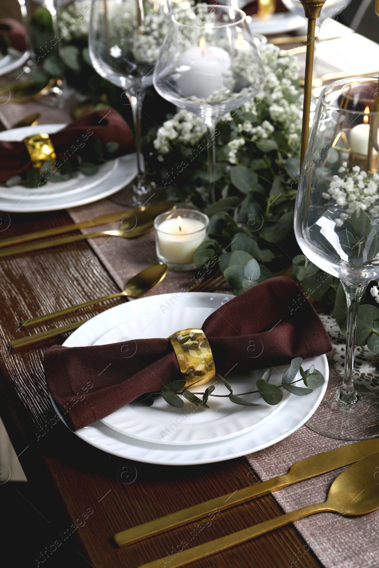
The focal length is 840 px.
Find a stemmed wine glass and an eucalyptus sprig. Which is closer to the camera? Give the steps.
Stemmed wine glass: at (209, 67), depth: about 103.7 cm
Eucalyptus sprig: at (261, 385), depth: about 77.2 cm
Comparison: 77.2 < 103.7
Closer: eucalyptus sprig
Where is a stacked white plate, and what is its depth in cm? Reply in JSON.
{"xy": [188, 422], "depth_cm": 76.7}
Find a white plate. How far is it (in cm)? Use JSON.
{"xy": [188, 451], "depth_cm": 73.9}
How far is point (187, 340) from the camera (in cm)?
80.6
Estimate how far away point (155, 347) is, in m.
0.814
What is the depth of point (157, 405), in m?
0.792
